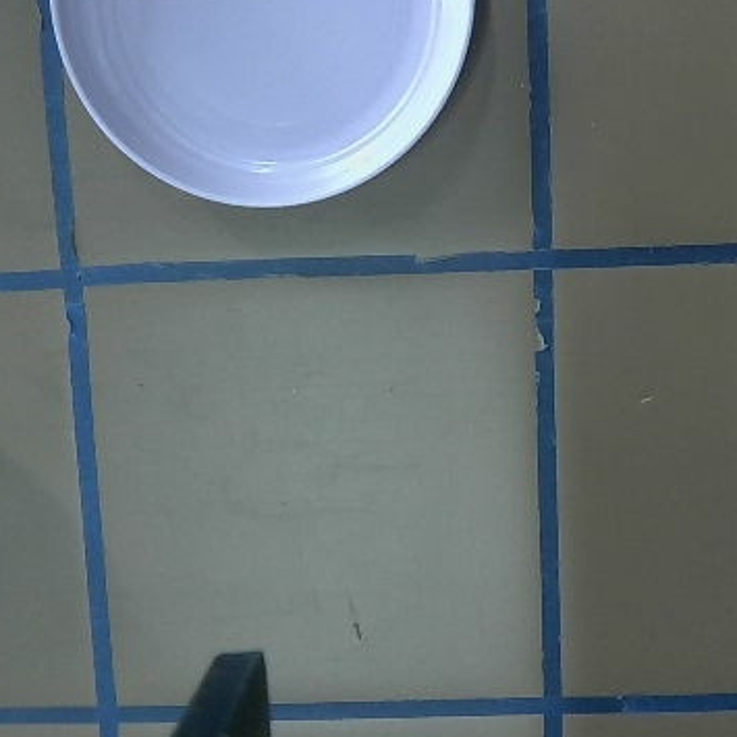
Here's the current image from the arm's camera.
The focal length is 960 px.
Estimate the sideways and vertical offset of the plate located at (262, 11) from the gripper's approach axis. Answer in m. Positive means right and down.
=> [-0.122, -0.174]
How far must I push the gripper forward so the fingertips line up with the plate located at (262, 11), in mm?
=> 332
